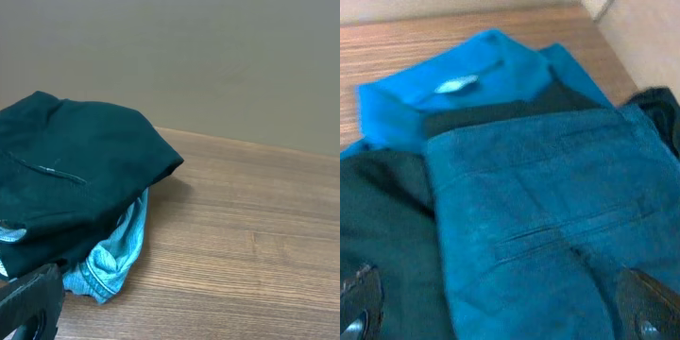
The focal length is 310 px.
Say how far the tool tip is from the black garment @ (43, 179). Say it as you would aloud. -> twenty-eight centimetres
